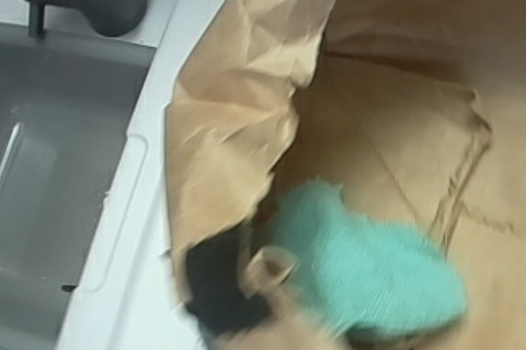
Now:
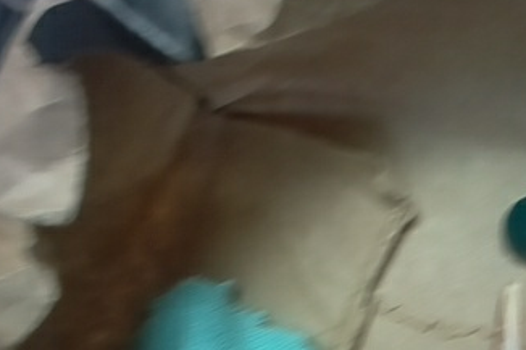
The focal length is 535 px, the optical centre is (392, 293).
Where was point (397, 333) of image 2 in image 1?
[479, 231]
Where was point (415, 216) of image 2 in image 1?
[490, 140]
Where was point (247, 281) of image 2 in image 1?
[348, 190]
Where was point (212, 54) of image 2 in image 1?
out of view
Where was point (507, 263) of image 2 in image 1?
out of view
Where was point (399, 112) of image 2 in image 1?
[476, 57]
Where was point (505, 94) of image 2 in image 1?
out of view
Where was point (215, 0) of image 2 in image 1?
out of view
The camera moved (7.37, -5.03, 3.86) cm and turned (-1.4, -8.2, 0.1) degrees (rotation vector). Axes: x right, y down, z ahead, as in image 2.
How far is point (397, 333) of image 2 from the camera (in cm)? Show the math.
Match in image 1: (479, 231)
Lens distortion: small
Without the rotation = (479, 231) rotated by (1.4, 8.2, -0.1) degrees = (560, 215)
Parallax in x = 560 − 397 = 163 px
Pixels from centre = 560 − 392 = 168 px
Depth = (focal length × move right − pixels from centre × move ahead) / parallax = (535 × 7.37 − 168 × 3.86) / 163 = (3942.95 − 648.48) / 163 = 3294.47 / 163 = 20.2 cm
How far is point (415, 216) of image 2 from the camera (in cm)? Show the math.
Match in image 1: (490, 140)
Lens distortion: small
Without the rotation = (490, 140) rotated by (1.4, 8.2, -0.1) degrees = (573, 119)
Parallax in x = 573 − 415 = 158 px
Pixels from centre = 573 − 392 = 181 px
Depth = (focal length × move right − pixels from centre × move ahead) / parallax = (535 × 7.37 − 181 × 3.86) / 158 = (3942.95 − 698.66) / 158 = 3244.29 / 158 = 20.5 cm
